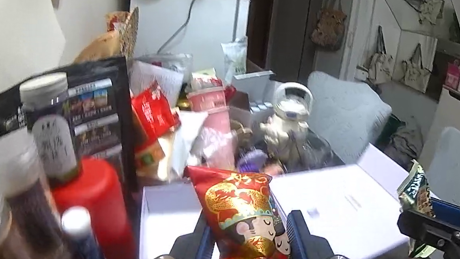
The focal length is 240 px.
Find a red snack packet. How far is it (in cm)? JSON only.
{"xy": [242, 216], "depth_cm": 9.8}
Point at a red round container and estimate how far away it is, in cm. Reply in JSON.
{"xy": [95, 191], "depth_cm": 23.1}
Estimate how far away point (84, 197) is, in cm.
21.9
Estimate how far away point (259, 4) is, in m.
3.387
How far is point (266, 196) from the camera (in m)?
0.112
